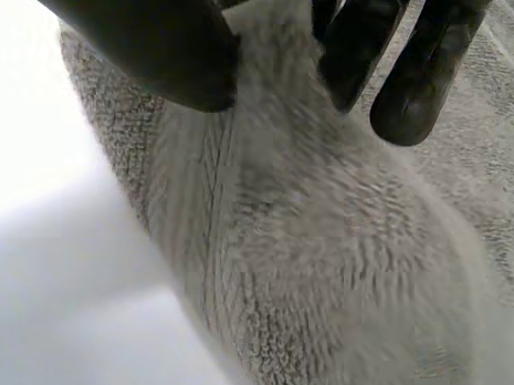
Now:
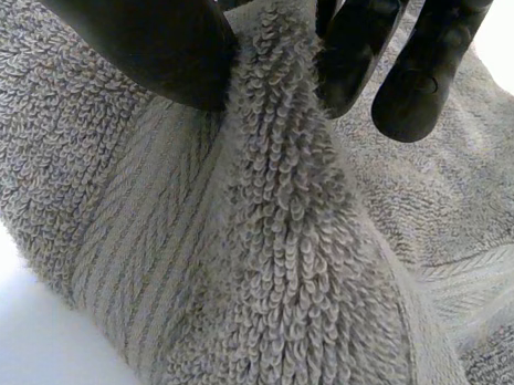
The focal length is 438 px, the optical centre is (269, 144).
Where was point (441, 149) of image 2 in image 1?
out of view
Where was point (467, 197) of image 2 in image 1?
out of view
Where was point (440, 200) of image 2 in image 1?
out of view
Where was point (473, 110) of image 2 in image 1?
out of view
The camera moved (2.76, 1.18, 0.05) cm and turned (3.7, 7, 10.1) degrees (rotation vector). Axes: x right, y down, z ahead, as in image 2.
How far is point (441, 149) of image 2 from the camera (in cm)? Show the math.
Same point in image 1: out of view, so can't triangulate
Depth by eye: about 24.7 cm
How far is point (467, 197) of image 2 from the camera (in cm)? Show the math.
Same point in image 1: out of view, so can't triangulate
Depth by eye: about 22.8 cm
